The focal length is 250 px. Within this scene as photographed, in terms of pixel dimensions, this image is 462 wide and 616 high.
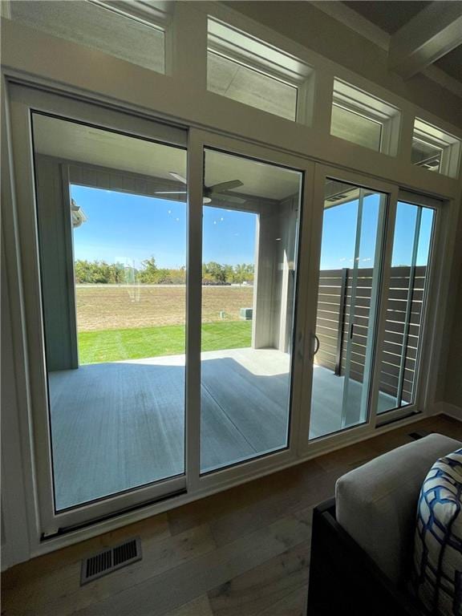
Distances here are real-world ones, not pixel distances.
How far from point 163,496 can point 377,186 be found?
2849mm

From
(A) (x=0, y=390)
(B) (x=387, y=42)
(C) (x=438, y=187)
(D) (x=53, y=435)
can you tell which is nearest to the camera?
(A) (x=0, y=390)

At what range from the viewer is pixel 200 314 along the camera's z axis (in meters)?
1.59

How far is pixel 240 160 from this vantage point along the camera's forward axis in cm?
172

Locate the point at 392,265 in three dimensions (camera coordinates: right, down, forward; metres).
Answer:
(1.65, -0.44, 2.57)

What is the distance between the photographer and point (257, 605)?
3.80ft

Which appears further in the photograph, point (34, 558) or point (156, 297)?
point (156, 297)

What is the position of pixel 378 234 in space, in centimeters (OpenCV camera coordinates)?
(136, -68, 232)

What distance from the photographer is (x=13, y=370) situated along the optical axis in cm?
121

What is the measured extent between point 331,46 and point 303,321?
75.5 inches

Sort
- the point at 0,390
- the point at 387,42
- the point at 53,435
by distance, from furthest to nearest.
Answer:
the point at 387,42 → the point at 53,435 → the point at 0,390

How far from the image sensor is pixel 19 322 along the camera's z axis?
121 cm

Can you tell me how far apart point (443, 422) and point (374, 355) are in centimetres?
131

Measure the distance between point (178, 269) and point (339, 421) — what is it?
2077 mm

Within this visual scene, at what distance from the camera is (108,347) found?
2.24 meters

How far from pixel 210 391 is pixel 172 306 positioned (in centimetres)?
75

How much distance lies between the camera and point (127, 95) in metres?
1.25

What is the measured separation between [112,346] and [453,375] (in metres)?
3.67

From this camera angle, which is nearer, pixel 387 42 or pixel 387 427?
pixel 387 42

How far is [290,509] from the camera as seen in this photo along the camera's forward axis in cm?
166

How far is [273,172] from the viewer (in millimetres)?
1914

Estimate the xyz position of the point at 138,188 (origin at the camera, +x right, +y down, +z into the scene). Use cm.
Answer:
(-89, -115, 243)
